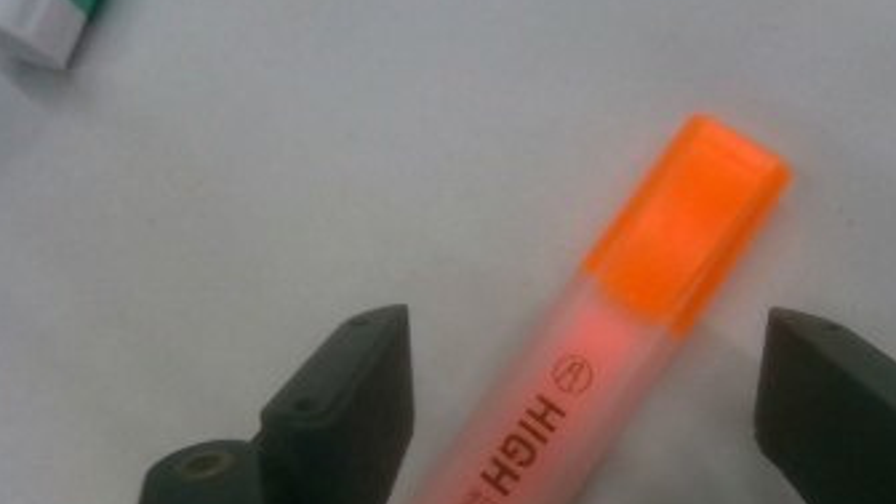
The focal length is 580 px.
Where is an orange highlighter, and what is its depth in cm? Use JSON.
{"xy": [542, 428], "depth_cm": 10.7}
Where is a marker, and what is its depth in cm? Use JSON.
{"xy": [25, 17], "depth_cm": 13.0}
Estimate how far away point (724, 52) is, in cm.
12.9
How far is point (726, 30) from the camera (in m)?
0.130
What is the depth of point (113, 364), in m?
0.135
